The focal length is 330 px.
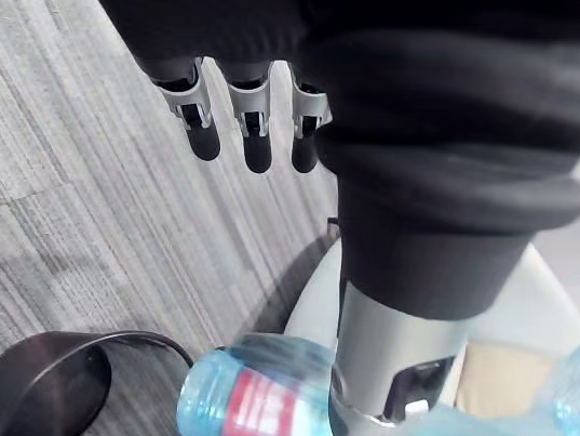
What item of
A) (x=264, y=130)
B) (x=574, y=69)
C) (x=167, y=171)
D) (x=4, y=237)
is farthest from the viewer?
(x=167, y=171)

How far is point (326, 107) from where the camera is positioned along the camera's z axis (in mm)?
118

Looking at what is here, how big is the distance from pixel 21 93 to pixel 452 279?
653 mm

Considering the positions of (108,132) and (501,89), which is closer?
(501,89)

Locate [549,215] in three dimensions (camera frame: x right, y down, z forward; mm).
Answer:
(49, 0, 57)

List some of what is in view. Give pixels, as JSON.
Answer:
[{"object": "bottle", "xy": [239, 399]}]

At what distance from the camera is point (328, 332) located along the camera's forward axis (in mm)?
625

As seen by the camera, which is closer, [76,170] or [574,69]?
[574,69]

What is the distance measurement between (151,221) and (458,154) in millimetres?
658

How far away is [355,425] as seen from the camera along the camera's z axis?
0.107 m

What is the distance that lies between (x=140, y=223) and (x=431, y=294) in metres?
0.637

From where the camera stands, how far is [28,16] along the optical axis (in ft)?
1.732

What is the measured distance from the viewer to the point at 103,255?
0.576 m

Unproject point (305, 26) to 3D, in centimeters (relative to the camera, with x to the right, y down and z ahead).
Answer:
(0.3, -3.2, 5.4)

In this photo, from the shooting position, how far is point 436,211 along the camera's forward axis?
2.21 inches

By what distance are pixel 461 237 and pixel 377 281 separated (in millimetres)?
22

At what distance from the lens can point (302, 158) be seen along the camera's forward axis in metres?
0.146

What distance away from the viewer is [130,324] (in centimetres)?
59.8
